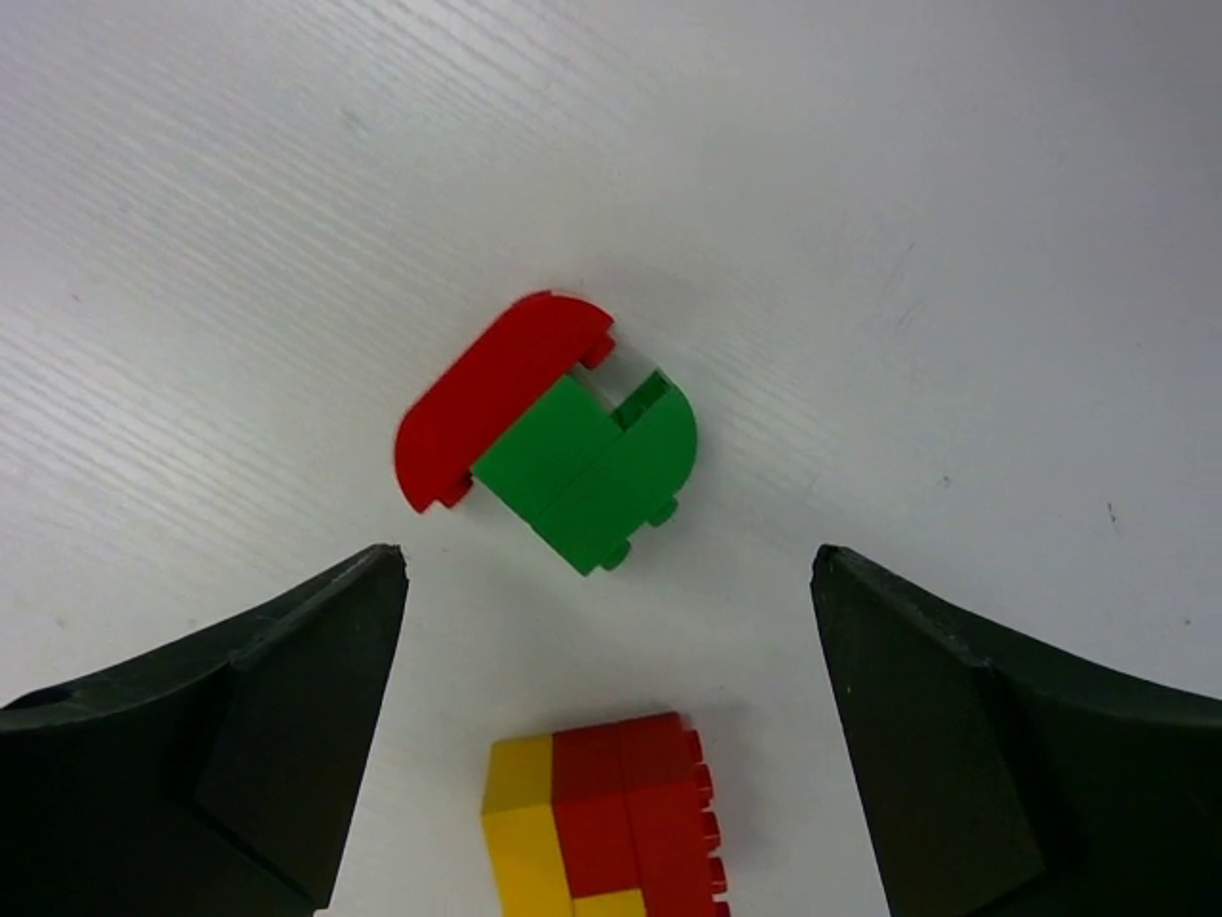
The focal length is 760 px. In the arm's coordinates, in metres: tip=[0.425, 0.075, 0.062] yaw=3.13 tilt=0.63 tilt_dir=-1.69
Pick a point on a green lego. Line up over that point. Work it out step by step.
Green lego: pixel (587, 472)
Going straight down, the gripper lands at: (597, 518)
Error right in the image: about -0.002 m
Error up in the image: about 0.012 m
Image right, in the arm's axes = (cos(yaw), sin(yaw)) = (cos(3.13), sin(3.13)) = (-1.000, 0.012)
Image up, in the arm's axes = (-sin(yaw), cos(yaw)) = (-0.012, -1.000)
Move = error right * image right + error up * image up = -0.002 * (-1.000, 0.012) + 0.012 * (-0.012, -1.000) = (0.002, -0.012) m
Target = tip + move = (0.425, 0.075) + (0.002, -0.012) = (0.427, 0.063) m
Length of the move = sqrt(0.002^2 + (-0.012)^2) = 0.012 m
Already lined up (within 0.02 m)? 0.012 < 0.02, so yes
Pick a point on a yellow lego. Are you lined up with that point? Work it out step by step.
Yellow lego: pixel (520, 822)
Going straight down, the gripper lands at: (597, 518)
Error right in the image: about -0.022 m
Error up in the image: about -0.083 m
Image right, in the arm's axes = (cos(yaw), sin(yaw)) = (cos(3.13), sin(3.13)) = (-1.000, 0.012)
Image up, in the arm's axes = (-sin(yaw), cos(yaw)) = (-0.012, -1.000)
Move = error right * image right + error up * image up = -0.022 * (-1.000, 0.012) + (-0.083) * (-0.012, -1.000) = (0.023, 0.083) m
Target = tip + move = (0.425, 0.075) + (0.023, 0.083) = (0.448, 0.158) m
Length of the move = sqrt(0.023^2 + 0.083^2) = 0.086 m
Lined up (within 0.02 m)? 0.086 >= 0.02, so no
